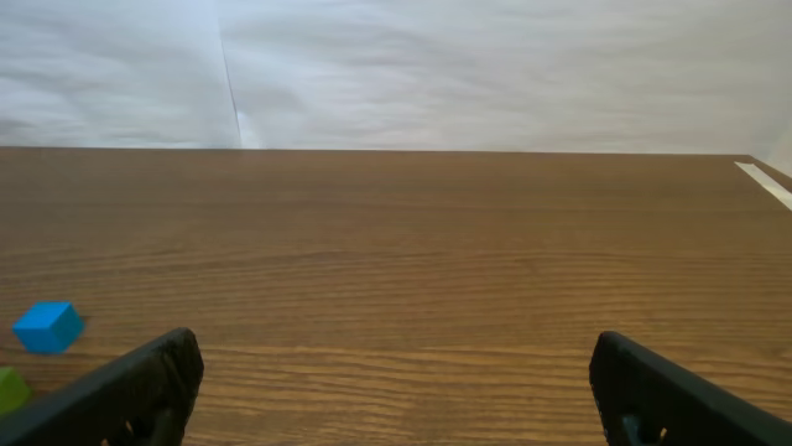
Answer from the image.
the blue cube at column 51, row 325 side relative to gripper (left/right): left
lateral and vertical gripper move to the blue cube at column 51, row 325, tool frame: left 0.254 m / down 0.129 m
